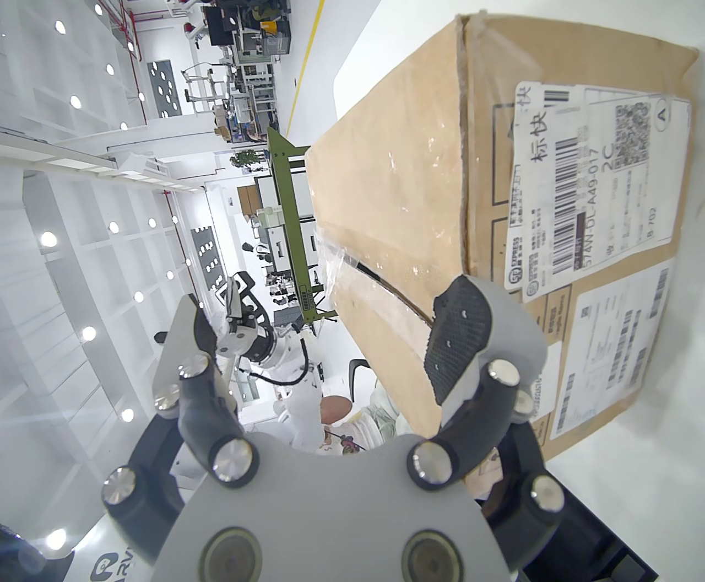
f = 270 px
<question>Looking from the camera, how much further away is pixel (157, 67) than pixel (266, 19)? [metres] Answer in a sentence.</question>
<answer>The depth gap between pixel (266, 19) and the farther pixel (157, 67) is 1.96 m.</answer>
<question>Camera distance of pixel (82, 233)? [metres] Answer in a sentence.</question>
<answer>Looking through the camera, pixel (82, 233) is about 4.18 m away.</answer>
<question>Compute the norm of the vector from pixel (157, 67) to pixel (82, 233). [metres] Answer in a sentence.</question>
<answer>The vector from pixel (157, 67) to pixel (82, 233) has a length of 3.99 m.</answer>
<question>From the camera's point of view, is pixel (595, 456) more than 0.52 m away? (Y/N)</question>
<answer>N</answer>
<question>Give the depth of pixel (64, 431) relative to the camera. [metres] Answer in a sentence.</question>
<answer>The camera sees pixel (64, 431) at a depth of 3.36 m.</answer>
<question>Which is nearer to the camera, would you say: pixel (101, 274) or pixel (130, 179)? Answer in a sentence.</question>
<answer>Between pixel (101, 274) and pixel (130, 179), the one closer to the camera is pixel (101, 274).</answer>
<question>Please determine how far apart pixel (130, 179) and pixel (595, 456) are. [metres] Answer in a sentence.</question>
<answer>A string stretched from pixel (130, 179) to pixel (595, 456) would measure 7.42 m.</answer>
